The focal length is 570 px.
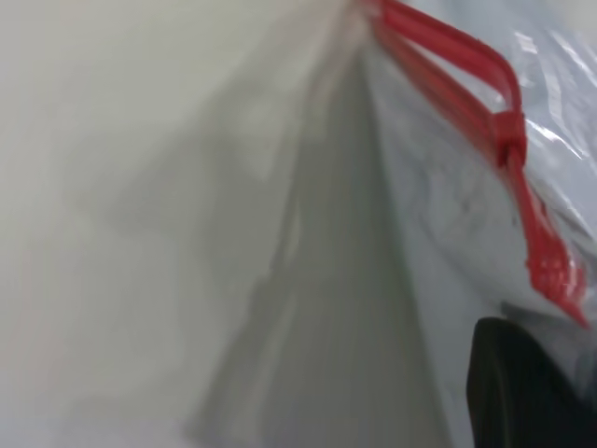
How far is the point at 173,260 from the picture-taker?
189 mm

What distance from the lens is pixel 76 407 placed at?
162 mm

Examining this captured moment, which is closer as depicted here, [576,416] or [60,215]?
[576,416]

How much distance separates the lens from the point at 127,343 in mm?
173

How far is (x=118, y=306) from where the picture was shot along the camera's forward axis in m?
0.175

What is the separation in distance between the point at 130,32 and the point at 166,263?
99mm

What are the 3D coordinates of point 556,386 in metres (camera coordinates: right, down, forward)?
(0.042, 0.026, 0.096)

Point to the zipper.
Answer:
(485, 103)

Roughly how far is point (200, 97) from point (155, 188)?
5.0 cm

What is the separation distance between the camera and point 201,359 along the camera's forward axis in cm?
18.0

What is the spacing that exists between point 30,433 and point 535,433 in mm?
131

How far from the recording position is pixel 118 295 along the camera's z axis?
0.177 metres

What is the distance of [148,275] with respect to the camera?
18.3 centimetres

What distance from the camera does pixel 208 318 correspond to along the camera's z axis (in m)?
0.187

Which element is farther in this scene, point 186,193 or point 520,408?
point 186,193

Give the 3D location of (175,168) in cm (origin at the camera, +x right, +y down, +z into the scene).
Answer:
(-4.7, -2.3, 20.8)

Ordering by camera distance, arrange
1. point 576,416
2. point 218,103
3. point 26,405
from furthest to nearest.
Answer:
point 218,103 → point 26,405 → point 576,416
